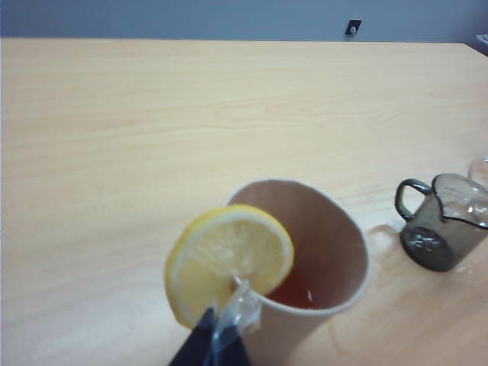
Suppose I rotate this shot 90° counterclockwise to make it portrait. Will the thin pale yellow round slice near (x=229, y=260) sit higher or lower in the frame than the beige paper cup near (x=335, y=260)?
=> lower
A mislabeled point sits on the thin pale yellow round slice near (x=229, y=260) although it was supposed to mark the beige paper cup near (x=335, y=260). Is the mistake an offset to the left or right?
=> left
